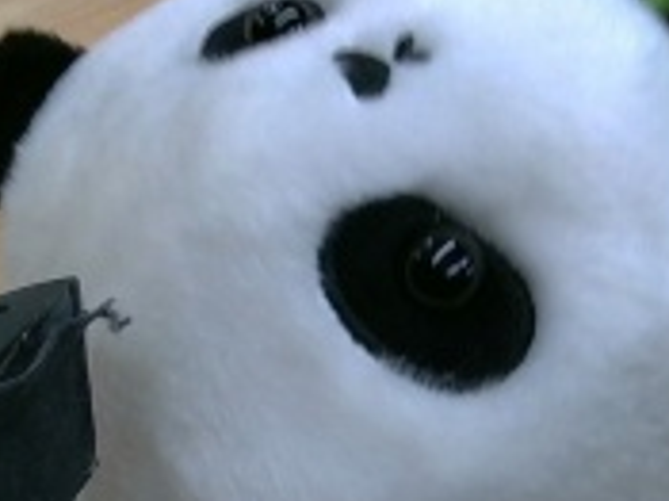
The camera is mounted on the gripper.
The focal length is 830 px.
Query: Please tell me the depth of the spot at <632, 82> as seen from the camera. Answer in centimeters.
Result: 10.3 cm
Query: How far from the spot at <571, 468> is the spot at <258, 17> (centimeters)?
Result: 8.1 cm
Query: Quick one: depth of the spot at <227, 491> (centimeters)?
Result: 9.2 cm
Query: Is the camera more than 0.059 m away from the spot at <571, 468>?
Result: yes
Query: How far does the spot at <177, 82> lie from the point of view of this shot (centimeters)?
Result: 11.7 cm
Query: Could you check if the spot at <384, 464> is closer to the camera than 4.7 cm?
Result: no
